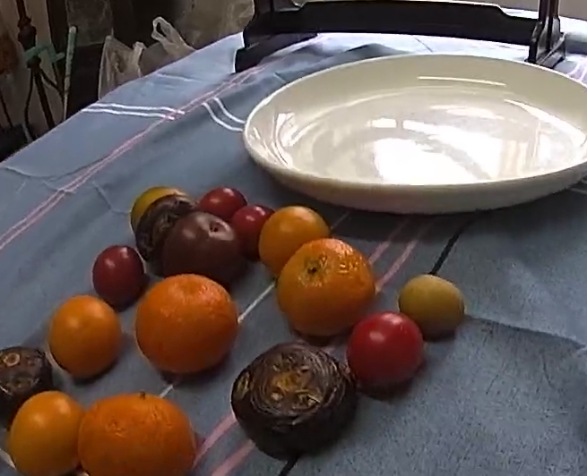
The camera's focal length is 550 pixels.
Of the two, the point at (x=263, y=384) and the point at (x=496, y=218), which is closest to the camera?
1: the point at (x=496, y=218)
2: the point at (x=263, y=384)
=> 2
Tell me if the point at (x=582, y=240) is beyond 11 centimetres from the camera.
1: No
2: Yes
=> 2
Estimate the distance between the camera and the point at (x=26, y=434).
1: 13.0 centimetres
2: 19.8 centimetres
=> 2
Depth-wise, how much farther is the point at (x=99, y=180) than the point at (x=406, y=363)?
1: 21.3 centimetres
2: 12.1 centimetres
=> 1
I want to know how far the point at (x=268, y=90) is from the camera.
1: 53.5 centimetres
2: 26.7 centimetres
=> 1
